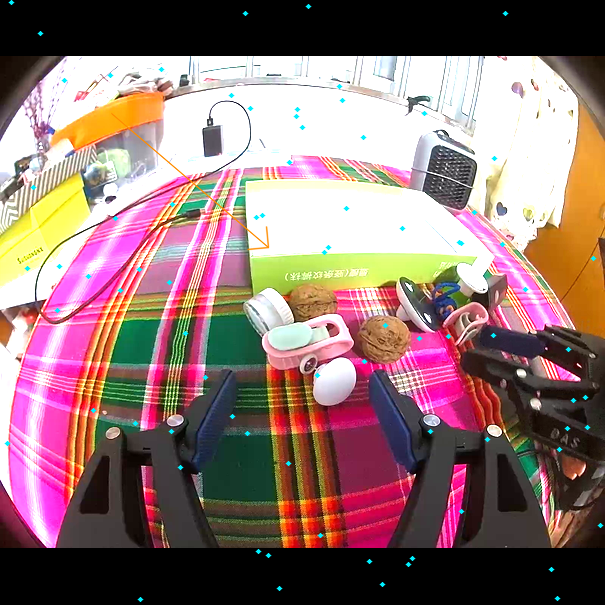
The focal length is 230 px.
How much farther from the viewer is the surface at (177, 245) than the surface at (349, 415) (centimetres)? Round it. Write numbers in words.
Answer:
eight centimetres
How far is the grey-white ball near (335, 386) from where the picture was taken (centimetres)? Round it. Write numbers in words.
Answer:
ten centimetres
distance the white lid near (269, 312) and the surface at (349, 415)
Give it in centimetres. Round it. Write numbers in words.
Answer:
seven centimetres
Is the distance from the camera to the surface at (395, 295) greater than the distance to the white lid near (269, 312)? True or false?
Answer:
true
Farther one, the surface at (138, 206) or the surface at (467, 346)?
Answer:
the surface at (138, 206)
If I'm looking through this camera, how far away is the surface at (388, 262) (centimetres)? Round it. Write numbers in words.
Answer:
sixteen centimetres
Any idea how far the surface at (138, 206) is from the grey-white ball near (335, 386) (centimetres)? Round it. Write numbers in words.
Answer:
thirty-six centimetres
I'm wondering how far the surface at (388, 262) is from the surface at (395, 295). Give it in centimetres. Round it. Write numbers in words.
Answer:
three centimetres
